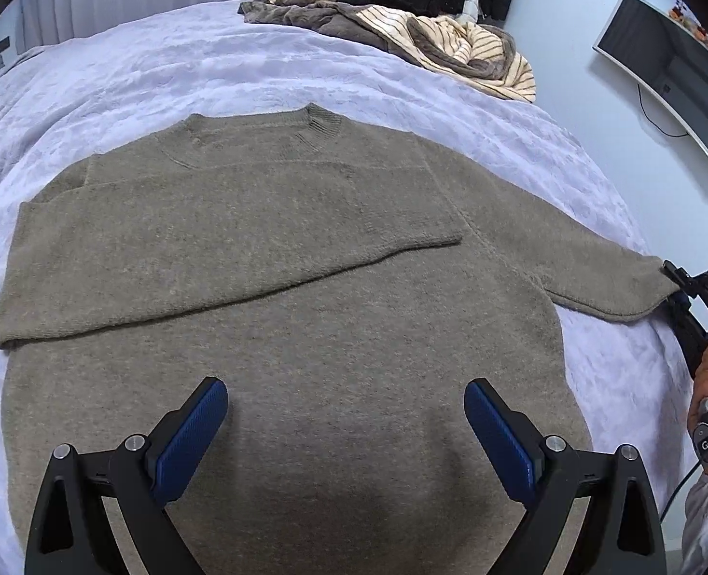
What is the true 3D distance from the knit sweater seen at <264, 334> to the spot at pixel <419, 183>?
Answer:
roughly 18.3 centimetres
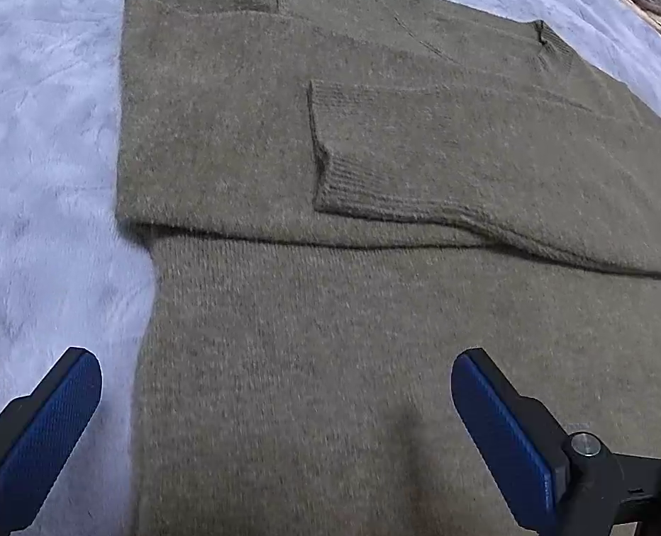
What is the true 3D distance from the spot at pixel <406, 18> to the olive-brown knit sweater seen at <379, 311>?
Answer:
roughly 21.5 centimetres
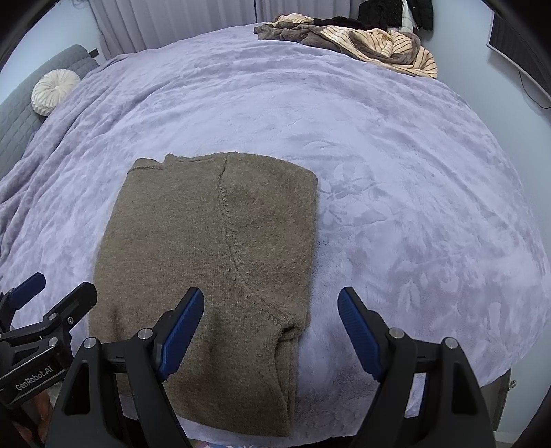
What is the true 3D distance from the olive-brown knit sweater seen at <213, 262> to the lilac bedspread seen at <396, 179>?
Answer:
roughly 24.3 centimetres
